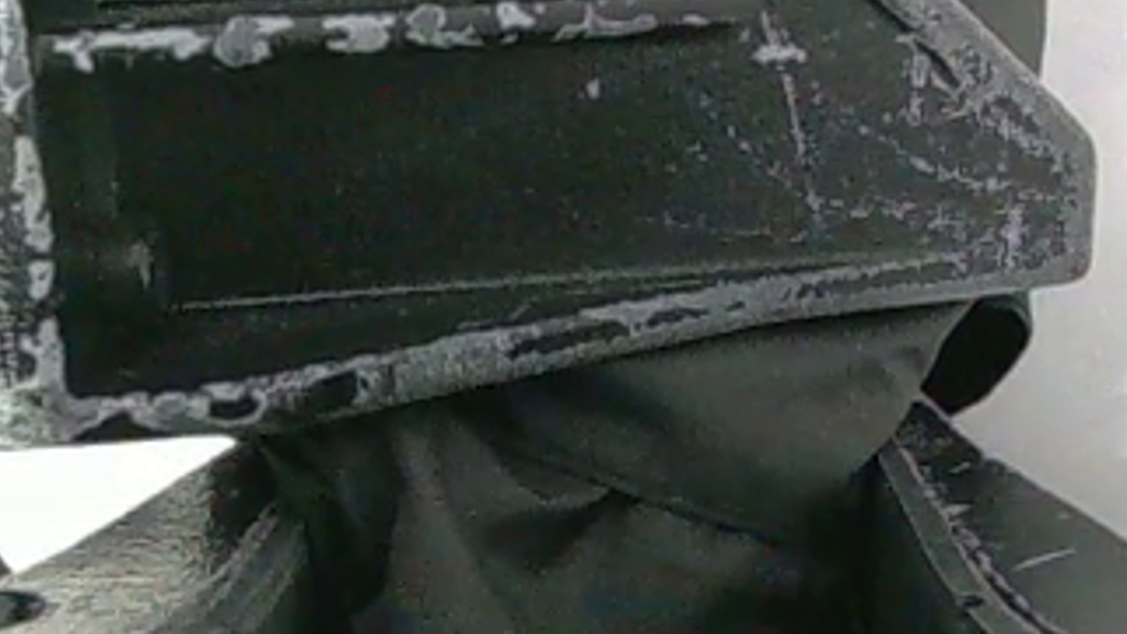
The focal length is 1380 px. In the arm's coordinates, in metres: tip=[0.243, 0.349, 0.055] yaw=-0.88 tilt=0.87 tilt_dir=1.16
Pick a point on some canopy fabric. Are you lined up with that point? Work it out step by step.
Canopy fabric: at (617, 583)
Spot straight below the gripper: (801, 281)
Gap right in the picture ≈ 0.021 m (as if seen from straight overhead; perspective puts the point's pixel left of the landing spot)
Gap up in the picture ≈ -0.007 m
Picture right, in the arm's axes = (cos(yaw), sin(yaw)) = (cos(-0.88), sin(-0.88)) = (0.637, -0.771)
Picture up, in the arm's axes = (-sin(yaw), cos(yaw)) = (0.771, 0.637)
Move = gap right · picture right + gap up · picture up = 0.021 · (0.637, -0.771) + (-0.007) · (0.771, 0.637) = (0.008, -0.021) m
New position = tip + move = (0.243, 0.349) + (0.008, -0.021) = (0.251, 0.328) m
Distance to move = √(0.008² + (-0.021)²) = 0.022 m
Lined up (within 0.02 m)? 0.022 ≥ 0.02, so no
